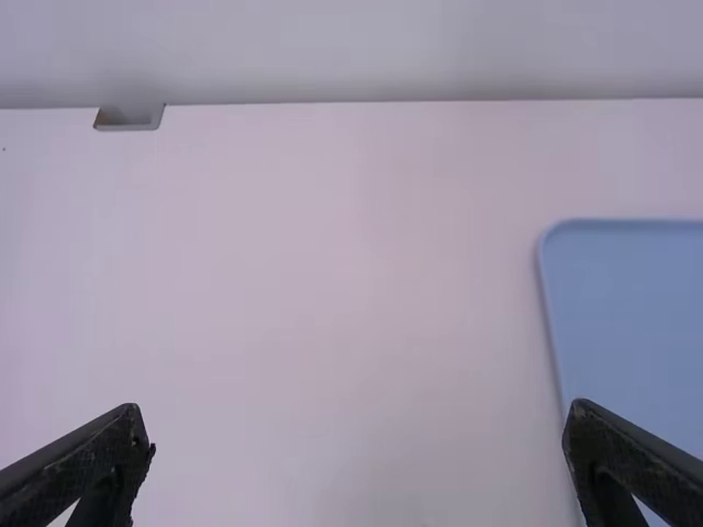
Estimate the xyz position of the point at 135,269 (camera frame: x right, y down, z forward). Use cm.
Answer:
(-17.0, 0.1, 33.5)

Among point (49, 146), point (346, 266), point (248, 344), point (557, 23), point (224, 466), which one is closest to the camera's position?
point (224, 466)

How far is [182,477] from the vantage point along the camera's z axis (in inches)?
10.56

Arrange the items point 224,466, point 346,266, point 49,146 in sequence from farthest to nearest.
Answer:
point 49,146 > point 346,266 > point 224,466

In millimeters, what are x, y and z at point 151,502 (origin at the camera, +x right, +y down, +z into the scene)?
(-124, 144, 263)

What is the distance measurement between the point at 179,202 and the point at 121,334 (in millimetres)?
118

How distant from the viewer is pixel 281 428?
0.279 m

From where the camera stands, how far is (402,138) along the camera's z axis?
0.385m

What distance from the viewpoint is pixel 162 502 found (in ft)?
0.861

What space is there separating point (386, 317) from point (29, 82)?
16.66 inches

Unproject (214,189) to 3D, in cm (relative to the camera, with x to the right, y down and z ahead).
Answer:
(-11.8, -6.8, 36.7)

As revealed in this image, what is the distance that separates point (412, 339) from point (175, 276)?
0.186m

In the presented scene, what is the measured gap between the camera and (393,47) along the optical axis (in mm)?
381

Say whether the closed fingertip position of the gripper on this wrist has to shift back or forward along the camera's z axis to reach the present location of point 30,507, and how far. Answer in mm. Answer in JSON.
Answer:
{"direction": "back", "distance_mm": 32}

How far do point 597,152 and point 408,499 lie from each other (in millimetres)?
320

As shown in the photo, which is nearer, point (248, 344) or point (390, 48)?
point (248, 344)

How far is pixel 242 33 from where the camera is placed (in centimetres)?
37.2

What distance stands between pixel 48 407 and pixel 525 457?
316mm

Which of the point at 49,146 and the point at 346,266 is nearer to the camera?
the point at 346,266

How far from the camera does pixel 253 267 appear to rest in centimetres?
33.3

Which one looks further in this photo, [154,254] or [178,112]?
[178,112]

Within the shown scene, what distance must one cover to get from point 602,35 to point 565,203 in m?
0.154

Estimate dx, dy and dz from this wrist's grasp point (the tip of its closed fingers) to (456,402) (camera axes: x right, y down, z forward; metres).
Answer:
(0.067, 0.053, 0.188)

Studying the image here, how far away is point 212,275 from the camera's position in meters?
0.331

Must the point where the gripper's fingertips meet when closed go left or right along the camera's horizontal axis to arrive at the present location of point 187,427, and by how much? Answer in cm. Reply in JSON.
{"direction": "left", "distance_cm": 11.0}

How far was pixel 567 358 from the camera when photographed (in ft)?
0.956

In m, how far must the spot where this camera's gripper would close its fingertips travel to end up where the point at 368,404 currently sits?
0.197
